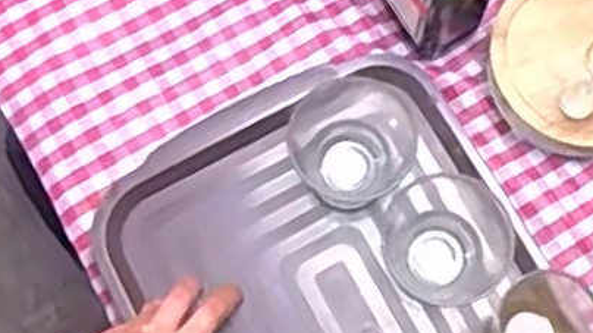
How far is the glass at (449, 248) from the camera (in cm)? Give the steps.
Edge pixels: (382, 240), (516, 240)
Real span ≈ 10.2 cm
Span in the image = 516 - 382 = 134 px
Focal length ≈ 940 px
Depth = focal length * real span / span in the image = 940 * 10.2 / 134 = 71.6 cm
